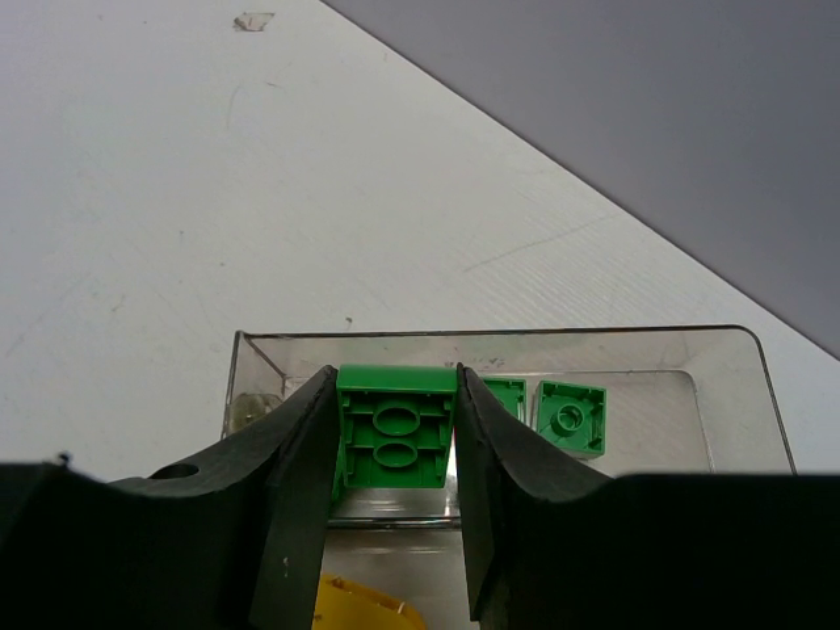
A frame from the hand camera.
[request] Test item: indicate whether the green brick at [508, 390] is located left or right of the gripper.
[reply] right
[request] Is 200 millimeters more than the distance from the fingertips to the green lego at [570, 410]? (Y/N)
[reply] Y
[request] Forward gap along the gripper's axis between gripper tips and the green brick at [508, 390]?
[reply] 5.6 centimeters
